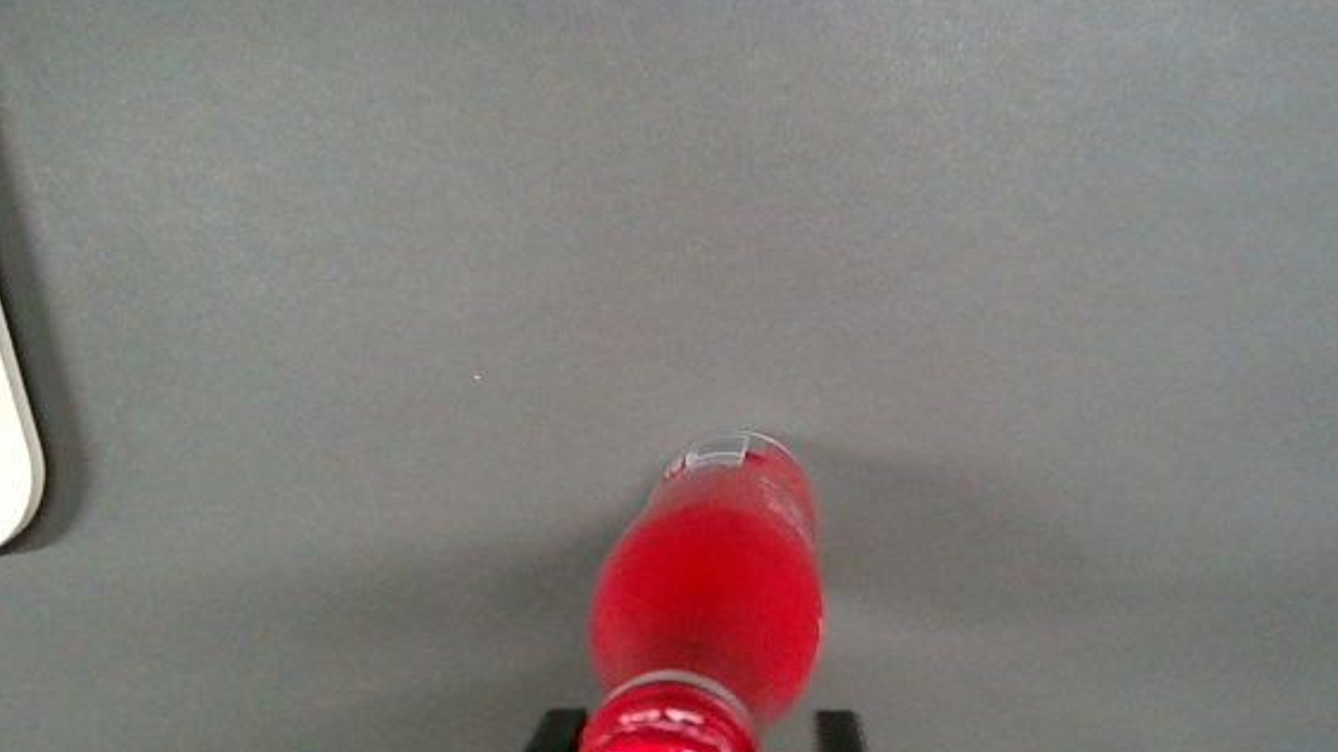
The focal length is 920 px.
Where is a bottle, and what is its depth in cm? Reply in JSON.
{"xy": [705, 598], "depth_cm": 17.0}
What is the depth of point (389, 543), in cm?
30.7
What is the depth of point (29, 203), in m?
0.291
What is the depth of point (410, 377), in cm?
29.7
